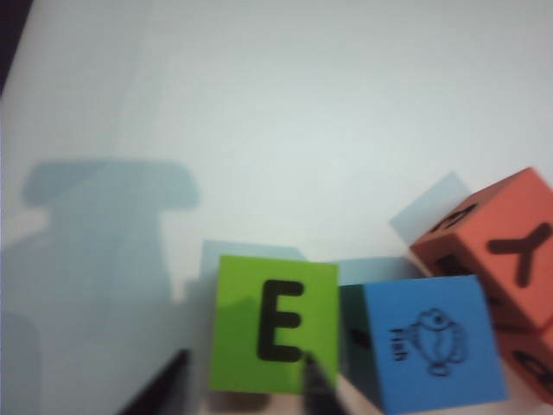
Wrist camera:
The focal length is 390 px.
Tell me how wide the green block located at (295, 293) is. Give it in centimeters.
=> Probably around 4.8 cm.
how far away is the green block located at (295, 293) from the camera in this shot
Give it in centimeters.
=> 15.8 cm, roughly.
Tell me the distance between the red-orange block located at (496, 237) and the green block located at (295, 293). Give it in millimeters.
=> ~90 mm
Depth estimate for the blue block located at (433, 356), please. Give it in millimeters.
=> Roughly 156 mm.
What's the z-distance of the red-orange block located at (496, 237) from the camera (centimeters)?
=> Roughly 16.9 cm from the viewpoint.
